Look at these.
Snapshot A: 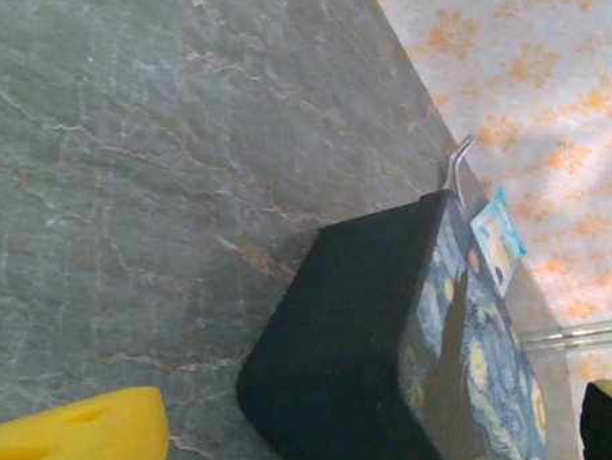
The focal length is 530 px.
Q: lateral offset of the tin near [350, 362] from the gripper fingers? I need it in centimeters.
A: Should be 0.9 cm left.
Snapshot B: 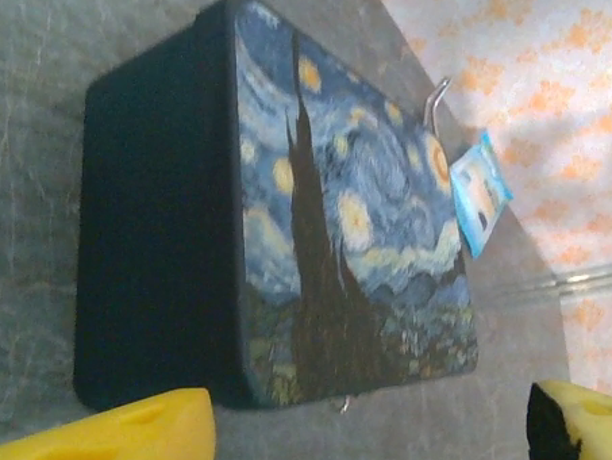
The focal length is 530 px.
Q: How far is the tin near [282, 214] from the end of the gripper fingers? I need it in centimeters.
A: It measures 7.7 cm.
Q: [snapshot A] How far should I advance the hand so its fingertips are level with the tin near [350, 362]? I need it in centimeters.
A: About 7.4 cm.
